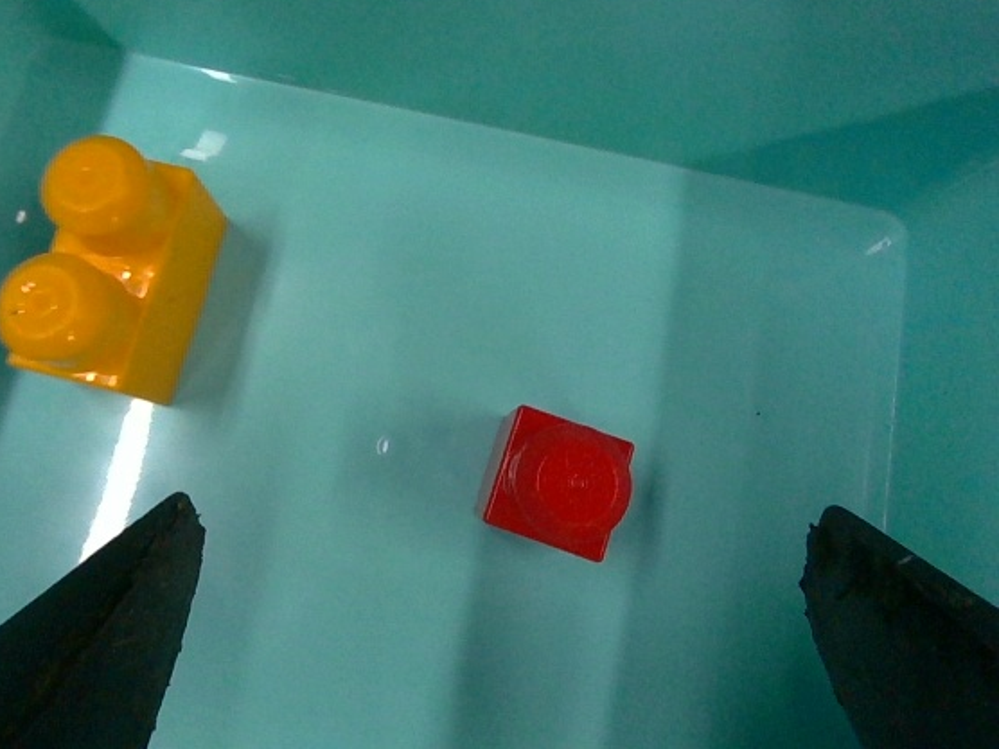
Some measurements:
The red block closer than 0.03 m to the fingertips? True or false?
false

